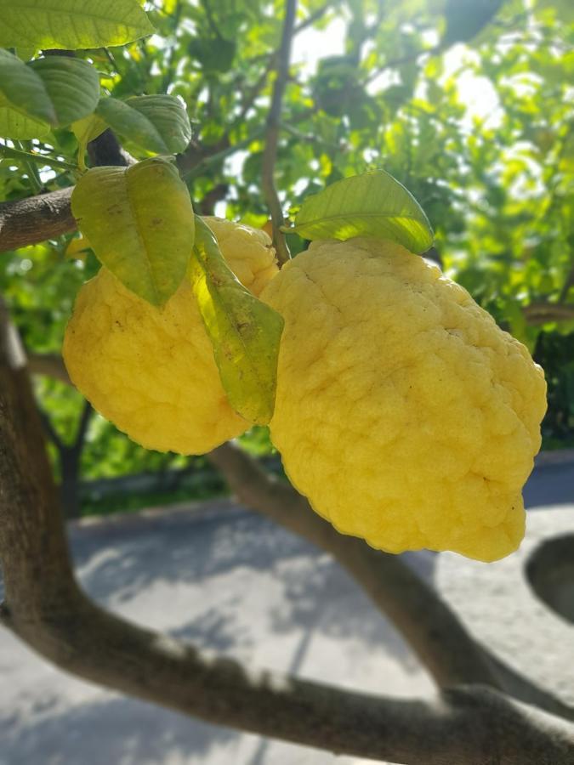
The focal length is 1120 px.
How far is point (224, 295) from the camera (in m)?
0.51
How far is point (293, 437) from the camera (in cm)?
53.7
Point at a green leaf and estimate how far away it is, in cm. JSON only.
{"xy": [235, 330], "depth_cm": 50.7}
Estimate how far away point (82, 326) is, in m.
0.58
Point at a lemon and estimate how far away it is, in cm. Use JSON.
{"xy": [401, 401], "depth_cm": 51.1}
